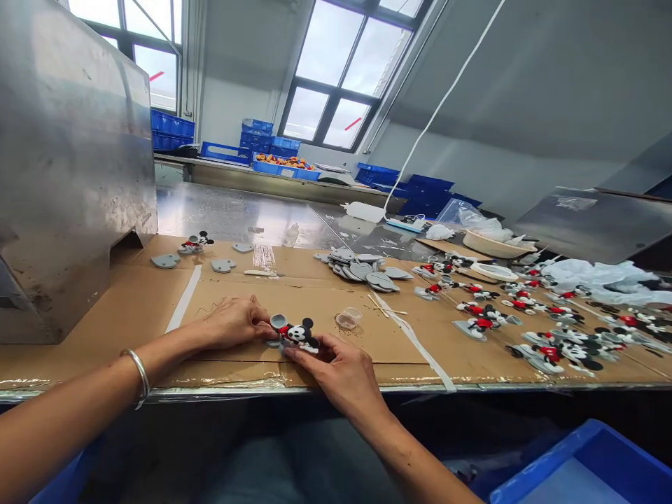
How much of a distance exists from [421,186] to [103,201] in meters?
4.152

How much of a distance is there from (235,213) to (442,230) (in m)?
0.922

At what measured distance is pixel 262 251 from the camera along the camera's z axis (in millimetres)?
542

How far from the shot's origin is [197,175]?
3.603 ft

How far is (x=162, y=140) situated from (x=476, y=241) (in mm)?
1649

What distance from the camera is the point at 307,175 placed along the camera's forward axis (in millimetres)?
1227

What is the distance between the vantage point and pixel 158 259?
36.0 centimetres

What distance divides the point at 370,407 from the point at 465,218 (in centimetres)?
126.2

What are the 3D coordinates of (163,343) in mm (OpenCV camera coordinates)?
(-169, 125, 181)

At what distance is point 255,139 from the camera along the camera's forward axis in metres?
2.395

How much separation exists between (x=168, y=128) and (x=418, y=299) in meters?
1.497

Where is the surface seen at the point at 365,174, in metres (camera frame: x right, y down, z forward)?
(0.389, -1.439, 3.358)

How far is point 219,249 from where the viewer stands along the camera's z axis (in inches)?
18.80

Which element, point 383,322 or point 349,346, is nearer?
point 349,346

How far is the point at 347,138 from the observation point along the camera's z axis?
3.252 m

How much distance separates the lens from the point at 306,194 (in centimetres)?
135.2

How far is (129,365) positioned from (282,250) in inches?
17.86

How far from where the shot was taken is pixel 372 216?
1165 millimetres

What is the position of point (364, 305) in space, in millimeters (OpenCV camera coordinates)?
(50, 137, 457)
